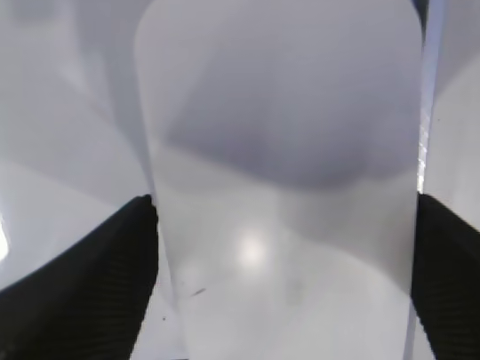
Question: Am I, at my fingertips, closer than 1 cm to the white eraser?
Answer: No

